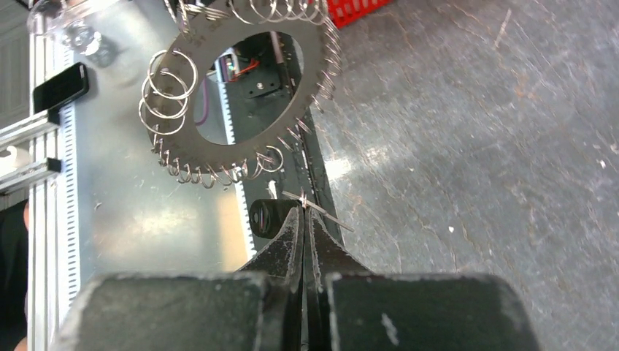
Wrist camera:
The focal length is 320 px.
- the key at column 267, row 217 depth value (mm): 171
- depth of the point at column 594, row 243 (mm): 387
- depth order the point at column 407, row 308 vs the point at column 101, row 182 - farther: point at column 101, row 182
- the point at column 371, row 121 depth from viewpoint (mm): 494
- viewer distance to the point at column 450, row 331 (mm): 30
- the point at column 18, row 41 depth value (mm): 2060
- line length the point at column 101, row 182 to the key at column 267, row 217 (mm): 585
